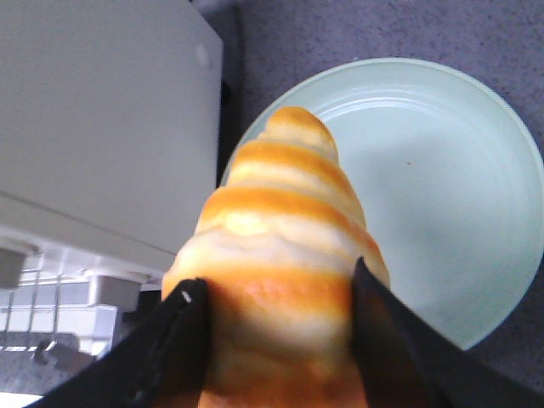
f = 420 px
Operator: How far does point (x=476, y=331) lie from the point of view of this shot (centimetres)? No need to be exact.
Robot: About 20 centimetres.
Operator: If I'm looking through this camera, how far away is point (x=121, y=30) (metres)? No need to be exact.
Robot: About 0.23 metres.
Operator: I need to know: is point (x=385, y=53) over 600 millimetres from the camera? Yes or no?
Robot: No.
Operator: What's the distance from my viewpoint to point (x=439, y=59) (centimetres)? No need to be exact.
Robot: About 29 centimetres.
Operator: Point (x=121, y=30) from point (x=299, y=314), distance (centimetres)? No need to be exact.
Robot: About 20 centimetres.
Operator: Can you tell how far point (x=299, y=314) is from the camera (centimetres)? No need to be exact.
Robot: About 9 centimetres.
